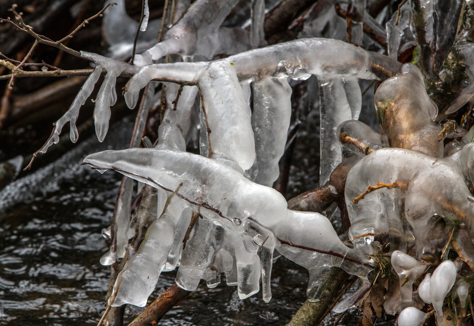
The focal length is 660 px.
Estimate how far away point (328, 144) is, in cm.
104.6
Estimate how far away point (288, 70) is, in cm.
96.6
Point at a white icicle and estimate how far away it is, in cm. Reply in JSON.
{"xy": [270, 126], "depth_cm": 98.2}
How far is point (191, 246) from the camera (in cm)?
85.7
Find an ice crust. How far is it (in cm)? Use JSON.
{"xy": [224, 222], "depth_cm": 81.0}
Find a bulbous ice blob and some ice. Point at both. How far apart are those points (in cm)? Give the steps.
Bulbous ice blob: at (408, 113), depth: about 87.9 cm
Ice: at (147, 259), depth: about 81.6 cm
Difference in the image plane: about 38.7 cm
Depth difference = 87.9 - 81.6 = 6.3 cm
Distance = sqrt(difference in the image plane^2 + depth difference^2) = sqrt(38.7^2 + 6.3^2) = 39.2 cm
